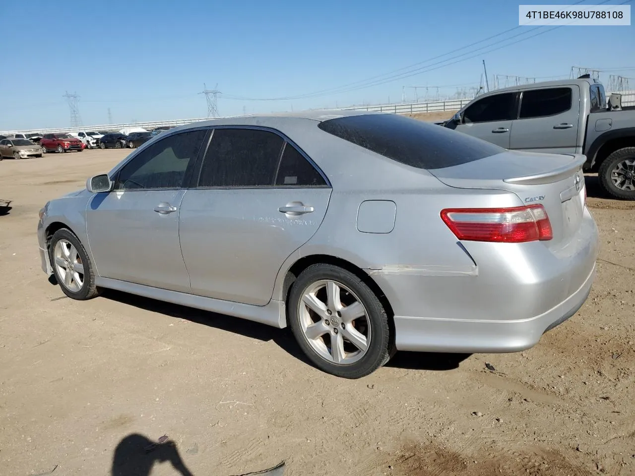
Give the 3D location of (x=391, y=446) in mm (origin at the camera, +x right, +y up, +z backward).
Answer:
(375, -1060, -2740)

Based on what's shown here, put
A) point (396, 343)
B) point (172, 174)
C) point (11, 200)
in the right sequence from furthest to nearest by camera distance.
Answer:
point (11, 200), point (172, 174), point (396, 343)

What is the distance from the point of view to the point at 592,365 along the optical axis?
339cm

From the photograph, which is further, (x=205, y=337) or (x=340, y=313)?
(x=205, y=337)

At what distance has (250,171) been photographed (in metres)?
3.76

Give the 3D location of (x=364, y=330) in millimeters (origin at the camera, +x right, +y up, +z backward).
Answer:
(290, -575, -3328)

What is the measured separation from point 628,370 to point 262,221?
8.05ft

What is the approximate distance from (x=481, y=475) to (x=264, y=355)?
180cm

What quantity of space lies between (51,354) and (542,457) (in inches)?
135

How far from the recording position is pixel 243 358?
3818mm

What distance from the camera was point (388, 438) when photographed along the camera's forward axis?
2.80m

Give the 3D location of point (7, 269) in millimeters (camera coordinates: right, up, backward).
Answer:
(-3748, -386, -6500)

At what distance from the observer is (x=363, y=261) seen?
3045mm

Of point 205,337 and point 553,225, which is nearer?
point 553,225

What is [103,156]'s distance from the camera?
3256 cm

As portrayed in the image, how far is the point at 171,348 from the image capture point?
159 inches

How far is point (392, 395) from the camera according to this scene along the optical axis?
3.21m

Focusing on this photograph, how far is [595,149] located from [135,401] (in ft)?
25.9

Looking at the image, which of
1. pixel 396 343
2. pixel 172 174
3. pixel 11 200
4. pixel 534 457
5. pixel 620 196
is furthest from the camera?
pixel 11 200

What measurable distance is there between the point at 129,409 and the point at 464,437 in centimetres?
193

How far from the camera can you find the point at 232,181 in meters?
3.83

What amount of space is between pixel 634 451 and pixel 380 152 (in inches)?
79.8
